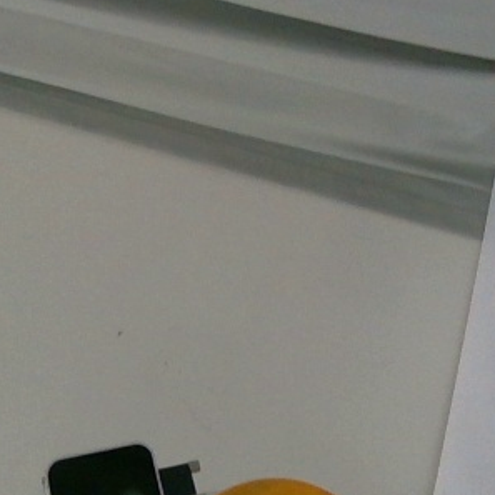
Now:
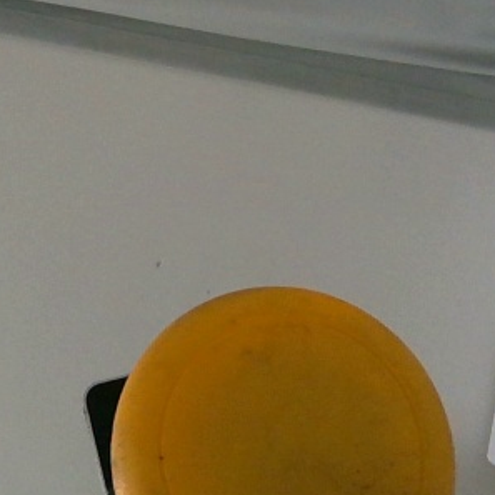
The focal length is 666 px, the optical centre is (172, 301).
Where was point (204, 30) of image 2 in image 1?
[178, 118]
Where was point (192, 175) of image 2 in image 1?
[158, 251]
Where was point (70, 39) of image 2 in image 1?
[52, 114]
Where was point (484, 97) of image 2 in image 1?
[431, 198]
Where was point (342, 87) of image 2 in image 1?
[303, 179]
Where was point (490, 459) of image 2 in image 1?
out of view
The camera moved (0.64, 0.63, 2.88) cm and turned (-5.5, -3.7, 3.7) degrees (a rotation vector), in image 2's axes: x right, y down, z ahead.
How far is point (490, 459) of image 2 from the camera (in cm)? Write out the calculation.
In image 1: out of view, so can't triangulate
Estimated depth ≈ 73.1 cm
